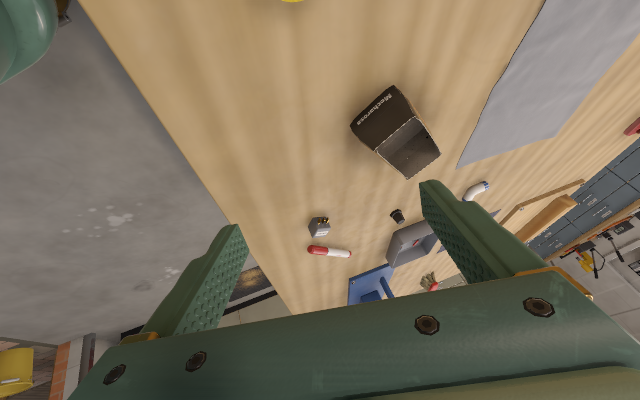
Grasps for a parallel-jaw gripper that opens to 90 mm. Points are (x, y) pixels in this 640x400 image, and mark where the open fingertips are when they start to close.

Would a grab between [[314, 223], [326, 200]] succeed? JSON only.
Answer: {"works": false, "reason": "finger_hits_object"}

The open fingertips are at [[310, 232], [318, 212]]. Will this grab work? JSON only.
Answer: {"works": true}

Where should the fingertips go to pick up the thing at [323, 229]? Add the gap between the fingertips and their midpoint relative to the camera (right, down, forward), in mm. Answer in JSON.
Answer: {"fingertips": [[305, 223], [330, 221]], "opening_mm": 50, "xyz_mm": [-2, 39, 476]}

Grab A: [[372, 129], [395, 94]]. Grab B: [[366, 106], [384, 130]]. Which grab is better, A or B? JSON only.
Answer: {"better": "B", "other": "finger_hits_object"}

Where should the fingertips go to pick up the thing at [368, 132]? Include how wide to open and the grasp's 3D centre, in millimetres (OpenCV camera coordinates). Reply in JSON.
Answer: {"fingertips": [[350, 138], [411, 91]], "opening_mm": 81, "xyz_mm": [67, -94, 305]}

